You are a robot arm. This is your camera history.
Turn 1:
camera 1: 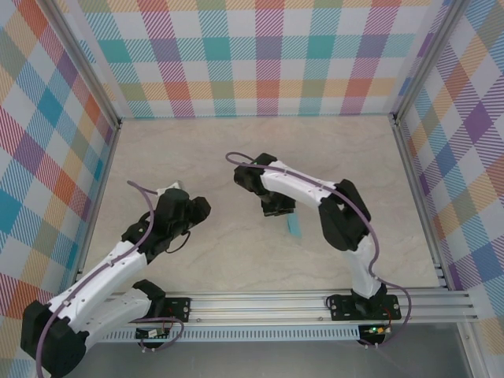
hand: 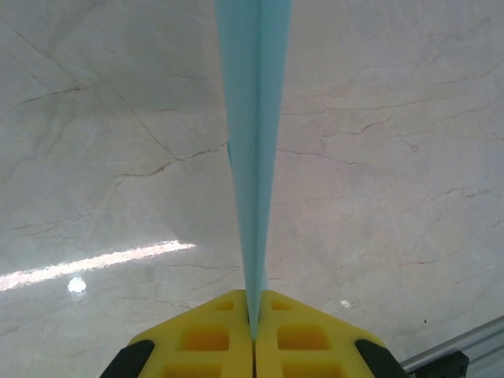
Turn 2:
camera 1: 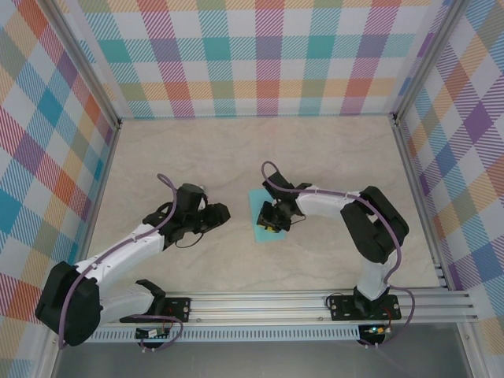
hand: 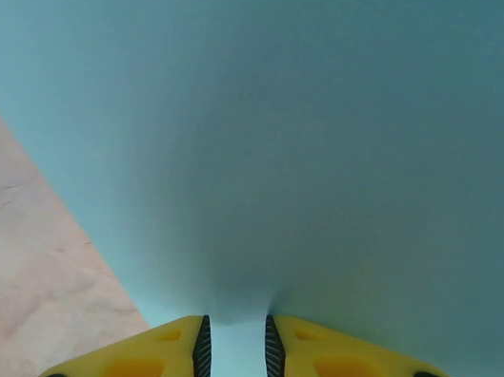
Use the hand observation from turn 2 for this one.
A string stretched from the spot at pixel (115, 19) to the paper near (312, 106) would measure 1.6 inches.
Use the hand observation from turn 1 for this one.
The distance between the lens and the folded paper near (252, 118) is 7.1 inches.
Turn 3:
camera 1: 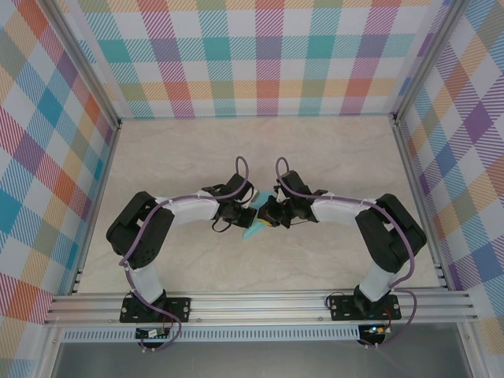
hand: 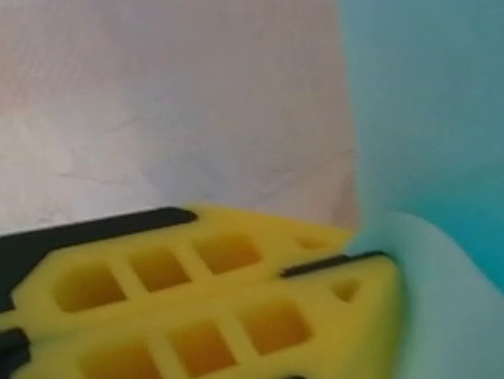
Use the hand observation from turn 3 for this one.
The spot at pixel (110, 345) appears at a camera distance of 4.0 inches.
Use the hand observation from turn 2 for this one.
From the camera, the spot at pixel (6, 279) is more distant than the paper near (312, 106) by 3.4 inches.
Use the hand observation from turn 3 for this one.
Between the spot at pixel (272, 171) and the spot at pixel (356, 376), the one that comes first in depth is the spot at pixel (356, 376).
